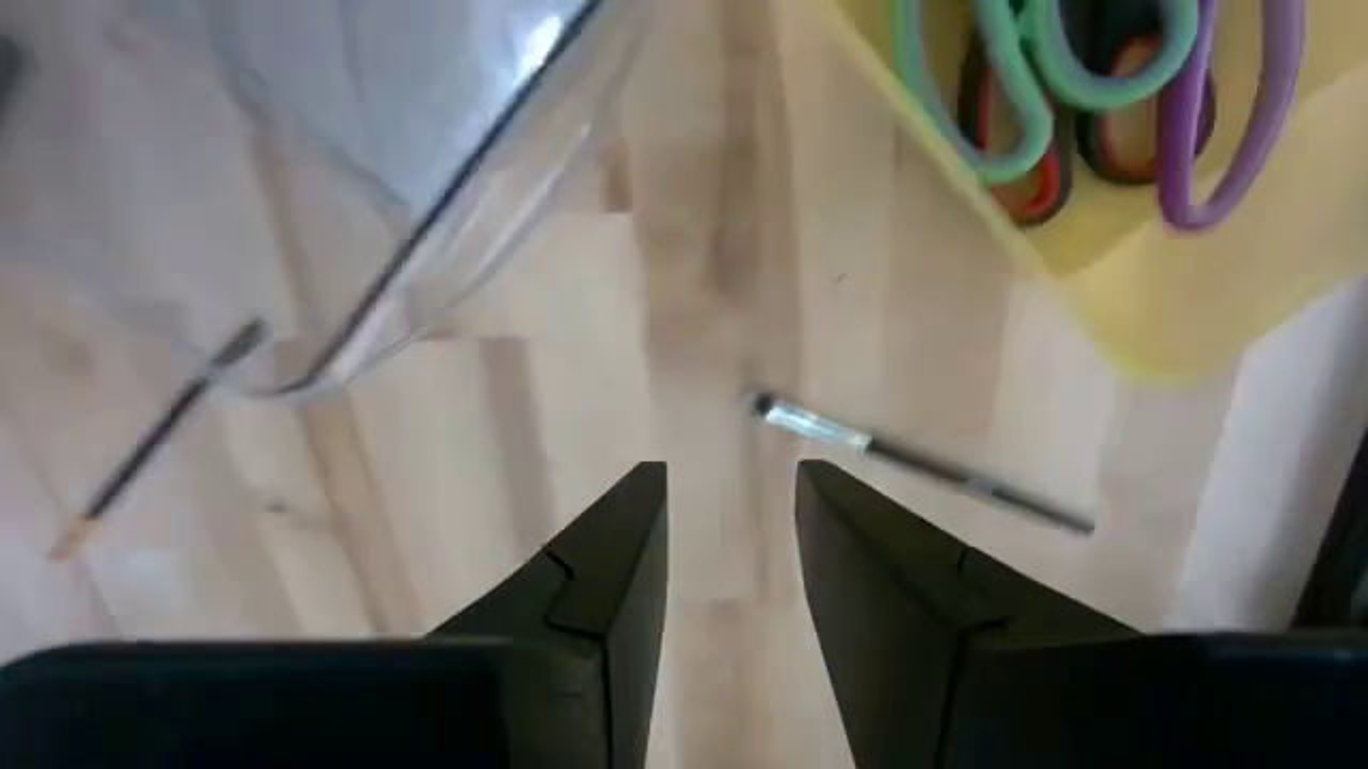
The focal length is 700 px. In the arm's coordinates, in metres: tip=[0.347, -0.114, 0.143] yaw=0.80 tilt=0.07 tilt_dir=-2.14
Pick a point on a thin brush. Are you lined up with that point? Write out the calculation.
Thin brush: pixel (920, 464)
Where the gripper would land: (740, 279)
Error right in the image: about 0.074 m
Error up in the image: about -0.073 m
Image right, in the arm's axes = (cos(yaw), sin(yaw)) = (cos(0.80), sin(0.80)) = (0.697, 0.717)
Image up, in the arm's axes = (-sin(yaw), cos(yaw)) = (-0.717, 0.697)
Move = error right * image right + error up * image up = 0.074 * (0.697, 0.717) + (-0.073) * (-0.717, 0.697) = (0.104, 0.002) m
Goal = tip + move = (0.347, -0.114) + (0.104, 0.002) = (0.451, -0.112) m
Distance to move = sqrt(0.104^2 + 0.002^2) = 0.104 m
Lined up (within 0.02 m)? 0.104 >= 0.02, so no
